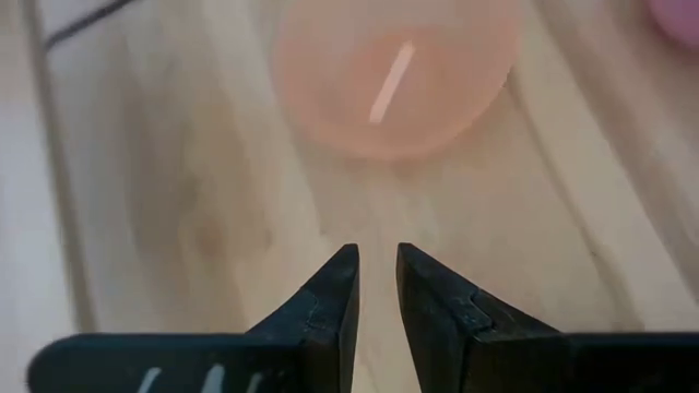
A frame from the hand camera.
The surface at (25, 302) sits 315 millimetres from the camera.
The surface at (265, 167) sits 331 millimetres from the camera.
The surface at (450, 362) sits 69 millimetres from the camera.
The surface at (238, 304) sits 319 millimetres from the camera.
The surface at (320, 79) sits 331 millimetres from the camera.
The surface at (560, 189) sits 271 millimetres from the camera.
